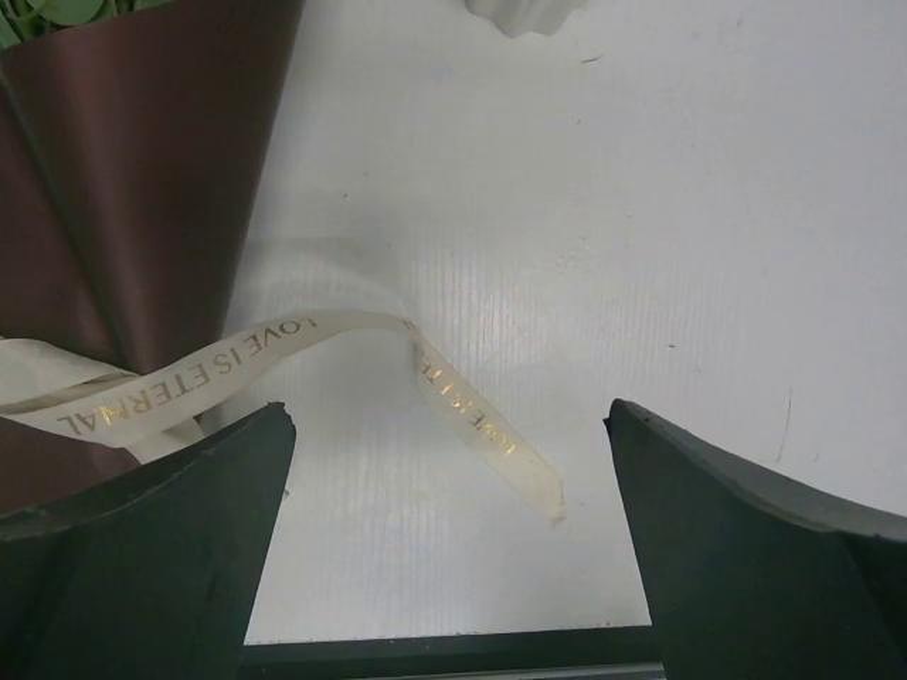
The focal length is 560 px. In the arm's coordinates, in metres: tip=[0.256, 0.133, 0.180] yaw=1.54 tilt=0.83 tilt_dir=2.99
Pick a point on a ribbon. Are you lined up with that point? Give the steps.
Ribbon: at (61, 393)
Spot straight below the gripper: (418, 352)
Error right in the image ≈ -0.147 m
Error up in the image ≈ -0.008 m
Image right, in the arm's axes = (cos(yaw), sin(yaw)) = (cos(1.54), sin(1.54)) = (0.031, 1.000)
Image up, in the arm's axes = (-sin(yaw), cos(yaw)) = (-1.000, 0.031)
Move = error right · image right + error up · image up = -0.147 · (0.031, 1.000) + (-0.008) · (-1.000, 0.031) = (0.003, -0.147) m
New position = tip + move = (0.256, 0.133) + (0.003, -0.147) = (0.259, -0.014) m
Distance to move = √(0.003² + (-0.147)²) = 0.147 m
Lined up (within 0.02 m)? 0.147 ≥ 0.02, so no
